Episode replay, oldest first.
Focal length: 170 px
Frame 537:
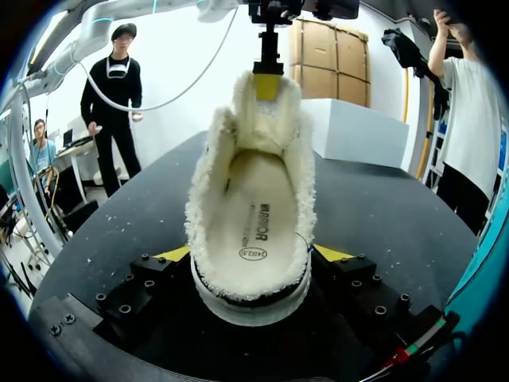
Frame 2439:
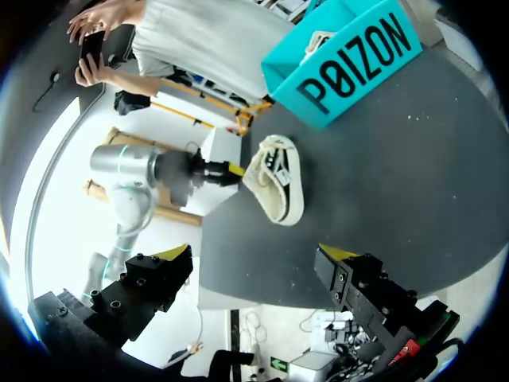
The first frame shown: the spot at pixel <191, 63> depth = 117.4 centimeters
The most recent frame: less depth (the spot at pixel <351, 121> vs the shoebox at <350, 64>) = The shoebox at <350, 64>
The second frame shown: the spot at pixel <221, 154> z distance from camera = 67.2 centimeters
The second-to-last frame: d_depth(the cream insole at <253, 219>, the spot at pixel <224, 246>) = 2.3 centimeters
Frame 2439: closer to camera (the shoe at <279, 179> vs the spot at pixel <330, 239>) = The spot at pixel <330, 239>
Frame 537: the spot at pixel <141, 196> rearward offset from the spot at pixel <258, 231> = 7.9 centimeters
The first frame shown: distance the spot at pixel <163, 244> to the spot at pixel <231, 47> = 167.5 centimeters
